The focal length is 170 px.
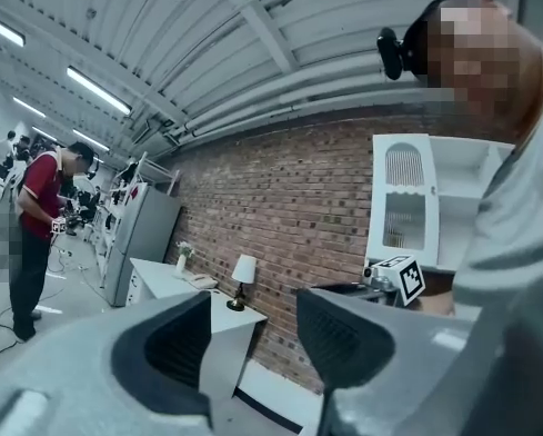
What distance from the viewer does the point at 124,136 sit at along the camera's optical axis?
306.9cm

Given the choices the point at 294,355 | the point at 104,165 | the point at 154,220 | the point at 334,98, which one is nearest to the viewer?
the point at 294,355

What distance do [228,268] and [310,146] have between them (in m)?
1.30

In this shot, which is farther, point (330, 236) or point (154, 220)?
point (154, 220)

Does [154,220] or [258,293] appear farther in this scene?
[154,220]

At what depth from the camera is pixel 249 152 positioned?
174.9 centimetres

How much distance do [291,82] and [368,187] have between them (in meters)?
1.03

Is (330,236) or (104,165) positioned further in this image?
(104,165)

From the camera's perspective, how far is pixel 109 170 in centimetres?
384.7

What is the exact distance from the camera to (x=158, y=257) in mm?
1827

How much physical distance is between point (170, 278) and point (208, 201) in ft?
3.12

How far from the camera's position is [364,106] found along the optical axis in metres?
1.22

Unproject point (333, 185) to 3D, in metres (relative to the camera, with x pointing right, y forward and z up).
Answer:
(0.455, 1.180, 0.236)

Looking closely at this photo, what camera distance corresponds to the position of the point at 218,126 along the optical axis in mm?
1864

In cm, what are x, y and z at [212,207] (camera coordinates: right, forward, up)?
(-65.3, 178.3, 11.6)

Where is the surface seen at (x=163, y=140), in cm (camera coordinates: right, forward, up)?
(-203.3, 262.5, 147.1)

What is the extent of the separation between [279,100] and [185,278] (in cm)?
183.3

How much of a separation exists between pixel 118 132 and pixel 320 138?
4881mm

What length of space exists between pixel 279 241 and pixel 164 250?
1.58 metres

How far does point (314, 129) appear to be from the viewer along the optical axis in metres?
1.41

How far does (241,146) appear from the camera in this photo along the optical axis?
1.87 metres

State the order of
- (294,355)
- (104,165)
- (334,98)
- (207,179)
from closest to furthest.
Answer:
(294,355) < (334,98) < (207,179) < (104,165)

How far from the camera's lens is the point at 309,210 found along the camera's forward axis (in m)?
1.22
